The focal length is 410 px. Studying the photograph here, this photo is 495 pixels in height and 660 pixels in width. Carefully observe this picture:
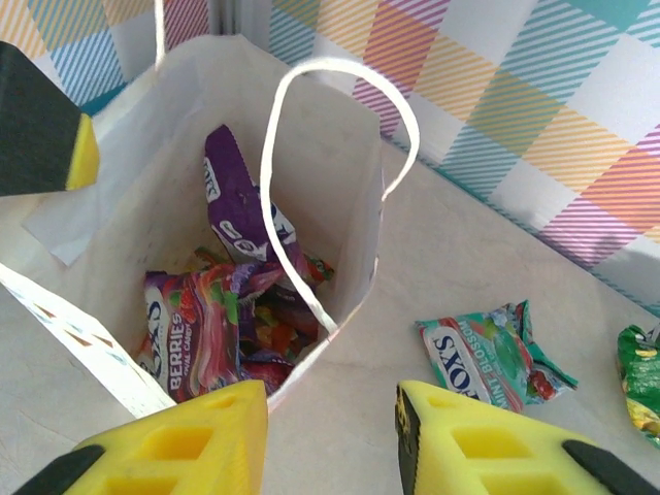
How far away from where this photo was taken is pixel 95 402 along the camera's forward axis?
0.374 m

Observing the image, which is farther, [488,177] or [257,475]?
[488,177]

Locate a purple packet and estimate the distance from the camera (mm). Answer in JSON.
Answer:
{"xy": [232, 196], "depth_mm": 298}

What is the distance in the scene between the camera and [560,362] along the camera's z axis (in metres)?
0.480

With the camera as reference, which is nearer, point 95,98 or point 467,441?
point 467,441

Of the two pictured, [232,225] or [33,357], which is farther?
[33,357]

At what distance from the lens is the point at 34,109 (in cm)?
15.7

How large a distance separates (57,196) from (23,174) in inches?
1.31

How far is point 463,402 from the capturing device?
0.251 ft

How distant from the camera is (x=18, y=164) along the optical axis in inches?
6.05

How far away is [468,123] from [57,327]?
527mm

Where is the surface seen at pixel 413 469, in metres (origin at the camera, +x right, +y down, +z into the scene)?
(0.017, 0.043, 0.078)

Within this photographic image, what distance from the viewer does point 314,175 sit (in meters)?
0.319

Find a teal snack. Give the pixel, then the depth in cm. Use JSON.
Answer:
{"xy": [490, 356], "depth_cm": 41.9}

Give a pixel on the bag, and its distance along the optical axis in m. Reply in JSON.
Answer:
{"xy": [350, 196], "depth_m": 0.320}

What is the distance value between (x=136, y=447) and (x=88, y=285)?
212mm

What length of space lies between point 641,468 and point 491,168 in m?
0.392

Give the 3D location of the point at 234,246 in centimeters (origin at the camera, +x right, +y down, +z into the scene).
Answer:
(-6.3, -0.1, 28.0)

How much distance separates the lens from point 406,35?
525 millimetres

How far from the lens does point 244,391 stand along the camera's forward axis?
0.083 metres
